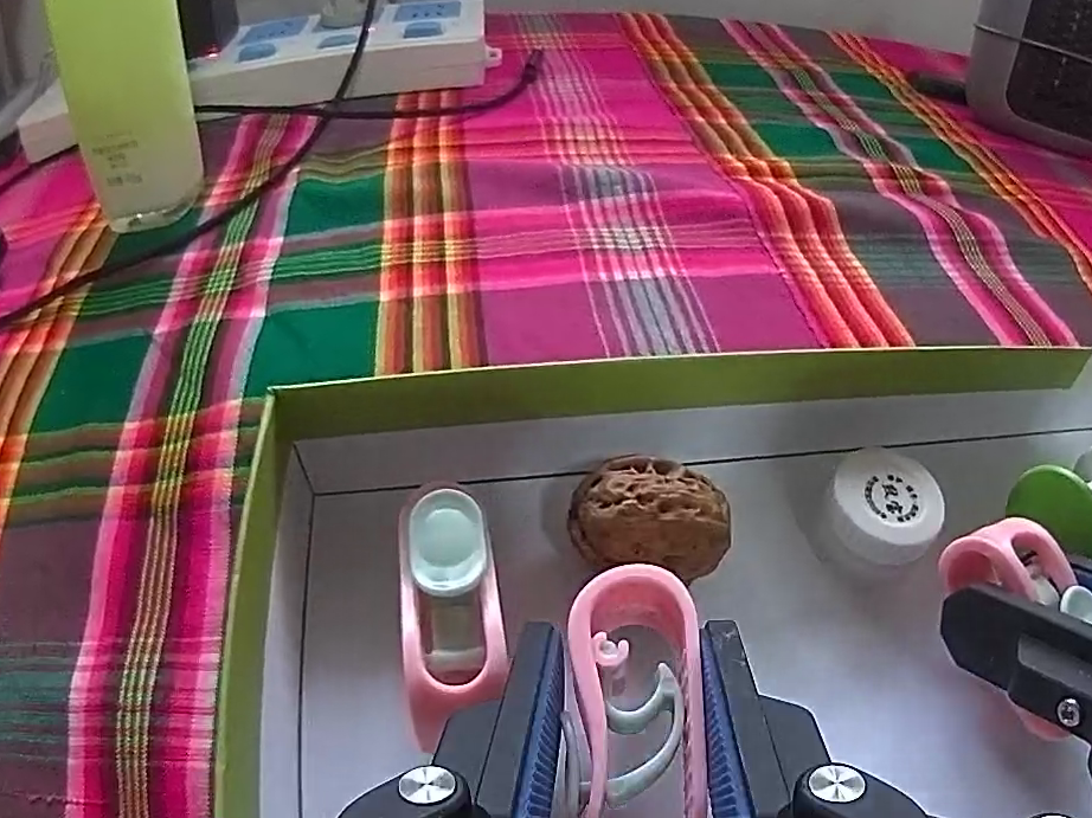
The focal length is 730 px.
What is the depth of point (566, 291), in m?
0.212
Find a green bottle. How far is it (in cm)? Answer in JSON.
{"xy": [116, 46], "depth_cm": 17.1}
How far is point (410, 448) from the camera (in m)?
0.151
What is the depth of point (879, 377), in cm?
16.1
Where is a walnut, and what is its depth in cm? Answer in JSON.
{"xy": [650, 514], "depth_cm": 13.6}
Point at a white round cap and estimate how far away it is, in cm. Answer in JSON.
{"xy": [881, 520], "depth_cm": 14.6}
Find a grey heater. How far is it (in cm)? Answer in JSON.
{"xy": [1065, 34], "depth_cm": 29.0}
